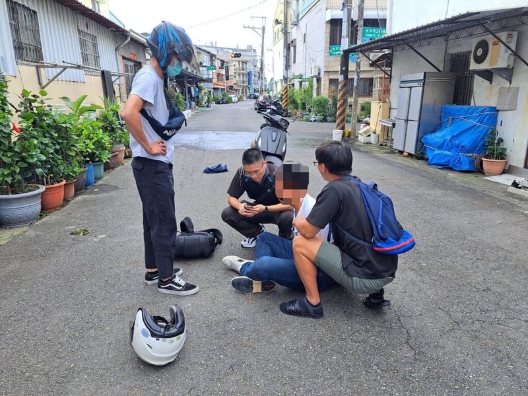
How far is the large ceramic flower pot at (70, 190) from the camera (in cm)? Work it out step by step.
Edge pixels: (71, 180), (68, 199)
Real size ≈ 29.1 cm
Size in the image = √((71 − 68)² + (199 − 180)²) = 19 px
Focal length ≈ 370 px
Distance = focal length × real size / size in the image = 370 × 29.1 / 19 = 566.7 cm
